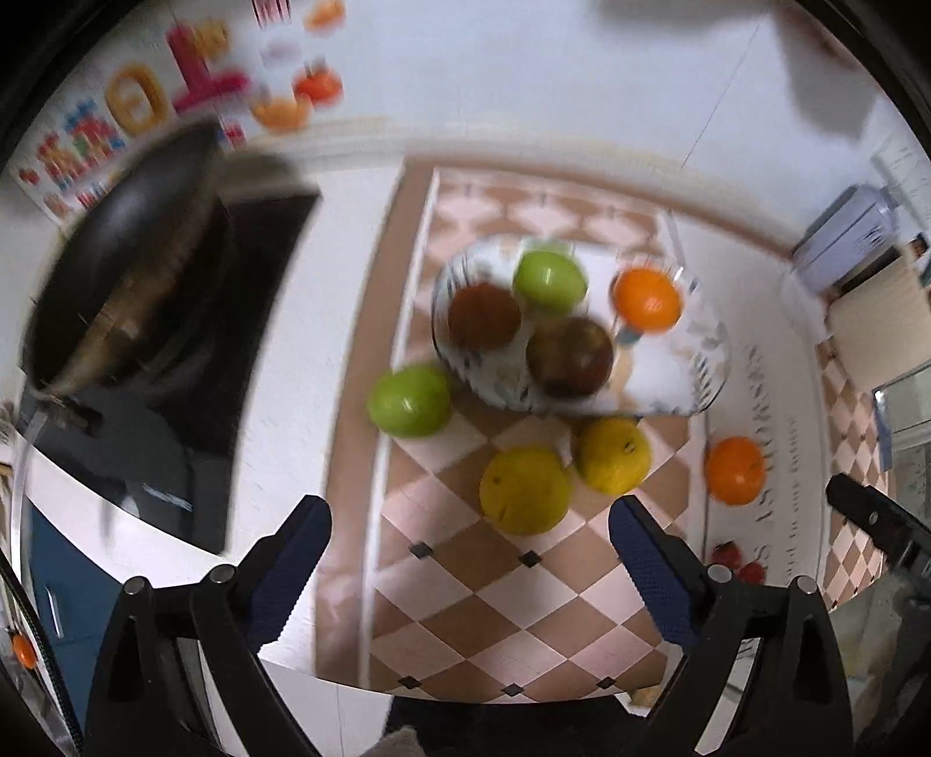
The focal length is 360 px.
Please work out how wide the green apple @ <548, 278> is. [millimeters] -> About 57 millimeters
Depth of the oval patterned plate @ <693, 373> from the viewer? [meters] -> About 0.281 meters
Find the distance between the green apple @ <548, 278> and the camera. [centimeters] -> About 25.4 centimeters
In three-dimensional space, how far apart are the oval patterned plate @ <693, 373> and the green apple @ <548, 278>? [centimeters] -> About 16.4 centimeters
